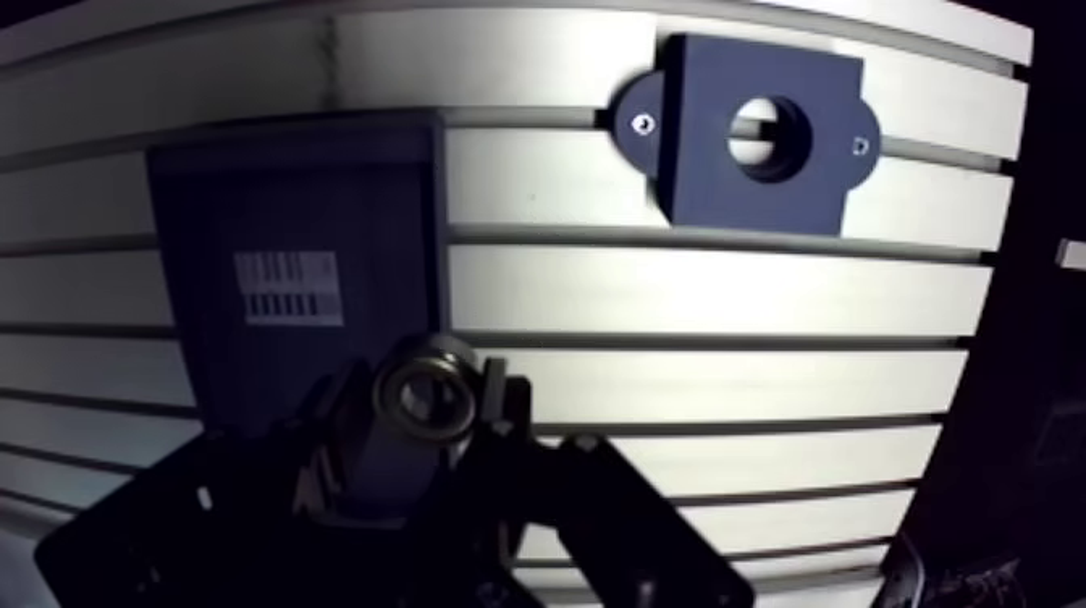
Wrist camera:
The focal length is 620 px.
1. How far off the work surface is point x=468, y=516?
Approx. 17.6 cm.
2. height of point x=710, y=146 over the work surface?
Approx. 2.6 cm.
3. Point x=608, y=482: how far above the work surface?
Approx. 16.1 cm.
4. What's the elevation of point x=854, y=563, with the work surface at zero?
Approx. 0.0 cm.
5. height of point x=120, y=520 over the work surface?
Approx. 18.2 cm.
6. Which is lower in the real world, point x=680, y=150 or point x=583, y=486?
Point x=680, y=150.
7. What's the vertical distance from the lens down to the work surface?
Approx. 25.0 cm.
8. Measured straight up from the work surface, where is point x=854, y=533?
Approx. 0.0 cm.
